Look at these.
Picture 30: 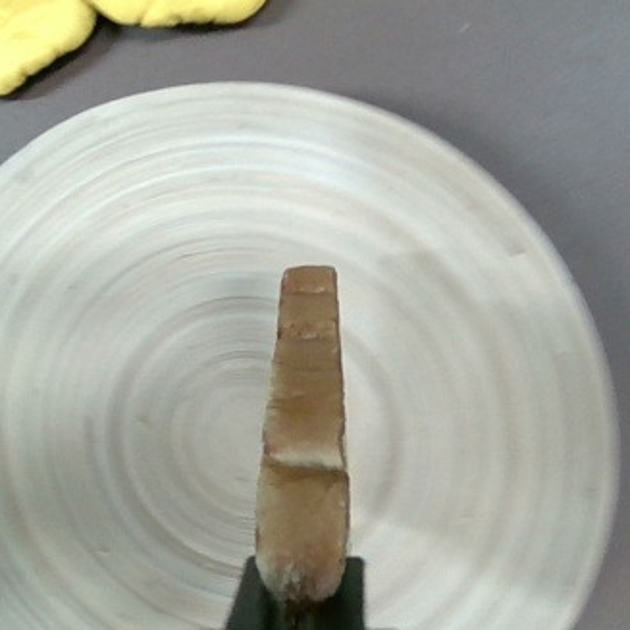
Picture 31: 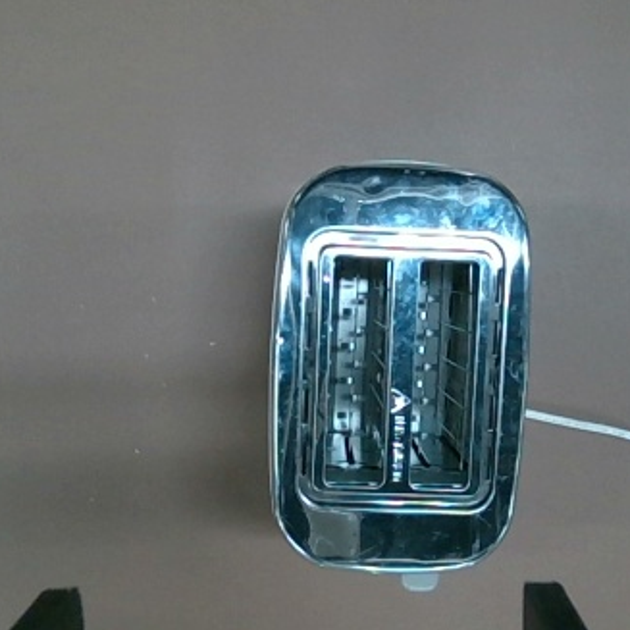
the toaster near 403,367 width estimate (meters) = 0.155
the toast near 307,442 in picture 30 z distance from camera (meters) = 0.135
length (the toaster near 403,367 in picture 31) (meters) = 0.249
